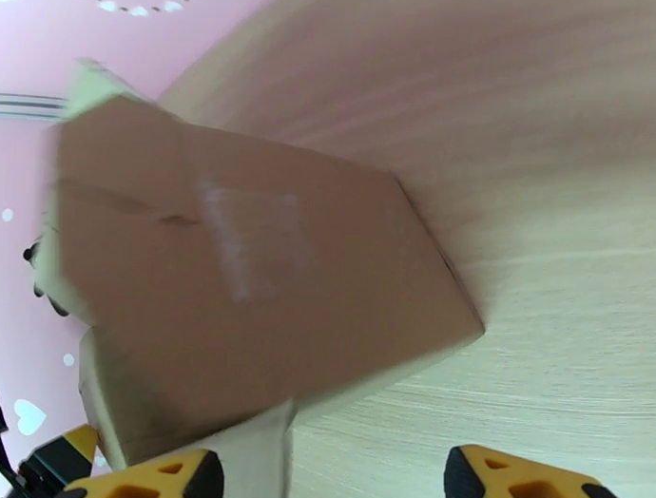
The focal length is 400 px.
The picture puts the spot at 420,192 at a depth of 271 mm.
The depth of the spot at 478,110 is 240 mm.
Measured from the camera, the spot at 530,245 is 216 mm away.
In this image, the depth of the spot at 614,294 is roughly 177 mm.
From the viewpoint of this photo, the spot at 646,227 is 164 mm away.
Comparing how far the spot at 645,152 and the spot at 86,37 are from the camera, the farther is the spot at 86,37.
